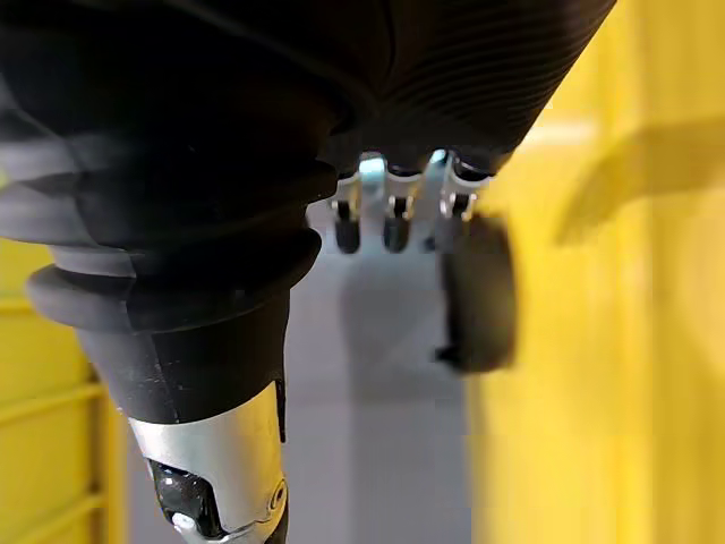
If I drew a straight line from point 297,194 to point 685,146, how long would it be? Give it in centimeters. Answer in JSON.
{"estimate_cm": 22.9}

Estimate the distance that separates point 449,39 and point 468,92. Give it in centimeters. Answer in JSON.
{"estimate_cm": 1.8}

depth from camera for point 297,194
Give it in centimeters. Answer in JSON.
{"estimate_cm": 6.3}

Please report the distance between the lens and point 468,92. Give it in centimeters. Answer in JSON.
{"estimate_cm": 7.6}

